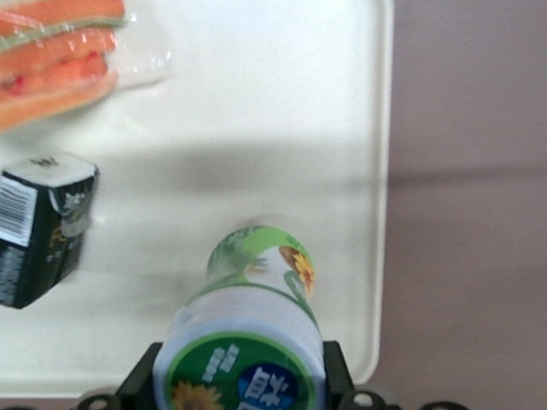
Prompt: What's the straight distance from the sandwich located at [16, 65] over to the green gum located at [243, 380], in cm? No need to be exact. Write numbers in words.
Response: fifteen centimetres

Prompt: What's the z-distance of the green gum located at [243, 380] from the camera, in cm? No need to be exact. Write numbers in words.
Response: thirteen centimetres

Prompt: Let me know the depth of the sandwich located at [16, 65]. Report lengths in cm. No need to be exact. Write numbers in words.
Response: eighteen centimetres

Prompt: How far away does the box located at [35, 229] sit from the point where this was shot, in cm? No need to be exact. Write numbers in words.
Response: twenty-one centimetres

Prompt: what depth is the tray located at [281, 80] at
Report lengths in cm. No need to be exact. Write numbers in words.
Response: twenty-three centimetres

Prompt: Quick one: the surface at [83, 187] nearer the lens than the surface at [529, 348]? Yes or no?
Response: yes

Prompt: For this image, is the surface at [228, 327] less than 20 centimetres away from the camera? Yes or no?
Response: yes

